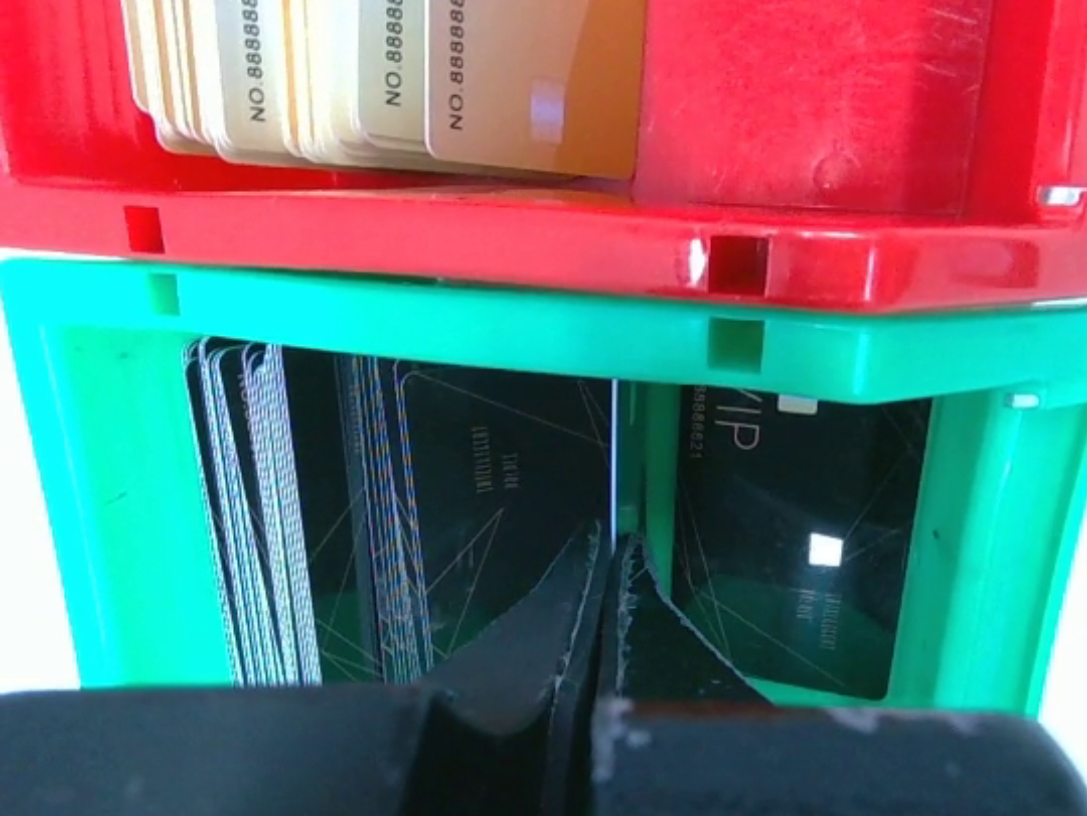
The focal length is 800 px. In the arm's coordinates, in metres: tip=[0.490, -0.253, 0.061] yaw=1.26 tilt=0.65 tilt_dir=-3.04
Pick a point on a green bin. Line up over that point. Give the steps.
Green bin: at (846, 351)
Where the gripper would land: (664, 492)
Error right in the image ≈ 0.042 m
Error up in the image ≈ 0.045 m
Image right, in the arm's axes = (cos(yaw), sin(yaw)) = (cos(1.26), sin(1.26)) = (0.306, 0.952)
Image up, in the arm's axes = (-sin(yaw), cos(yaw)) = (-0.952, 0.306)
Move = error right * image right + error up * image up = 0.042 * (0.306, 0.952) + 0.045 * (-0.952, 0.306) = (-0.030, 0.054) m
New position = tip + move = (0.490, -0.253) + (-0.030, 0.054) = (0.460, -0.199) m
Distance to move = sqrt((-0.030)^2 + 0.054^2) = 0.062 m
Lined up to begin with (within 0.02 m)? 0.062 >= 0.02, so no
